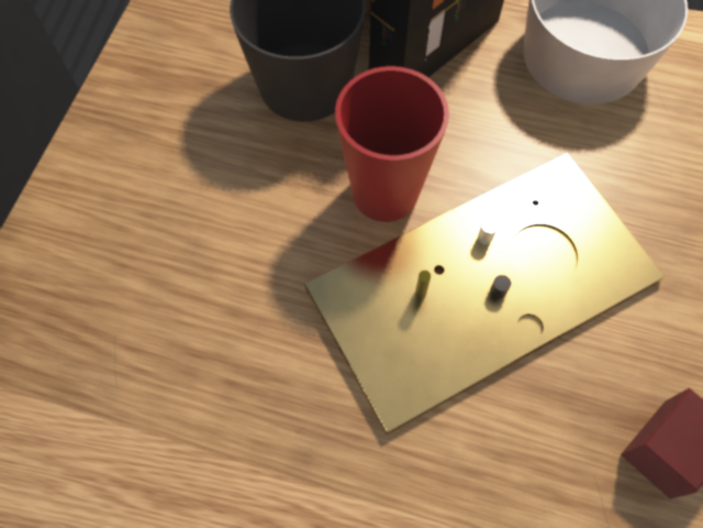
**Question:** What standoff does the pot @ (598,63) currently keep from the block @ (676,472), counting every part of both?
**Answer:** About 225 mm.

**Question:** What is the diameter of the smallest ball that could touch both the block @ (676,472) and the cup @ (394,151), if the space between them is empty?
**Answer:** About 202 mm.

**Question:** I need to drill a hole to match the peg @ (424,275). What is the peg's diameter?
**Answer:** About 8 mm.

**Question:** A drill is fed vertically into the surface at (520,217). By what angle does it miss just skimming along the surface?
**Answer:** About 90 deg.

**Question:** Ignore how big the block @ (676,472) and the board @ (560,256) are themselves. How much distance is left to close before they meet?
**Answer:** About 66 mm.

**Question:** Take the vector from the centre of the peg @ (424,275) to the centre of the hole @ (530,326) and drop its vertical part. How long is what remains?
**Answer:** About 74 mm.

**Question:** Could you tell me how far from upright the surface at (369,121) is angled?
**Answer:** About 6 deg.

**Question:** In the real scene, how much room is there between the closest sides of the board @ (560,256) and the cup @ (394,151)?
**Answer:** About 14 mm.

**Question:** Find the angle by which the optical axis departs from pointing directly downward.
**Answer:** About 24 deg.

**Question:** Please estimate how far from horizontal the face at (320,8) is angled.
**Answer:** About 83 deg.

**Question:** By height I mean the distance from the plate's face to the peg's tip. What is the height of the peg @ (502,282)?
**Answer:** About 13 mm.

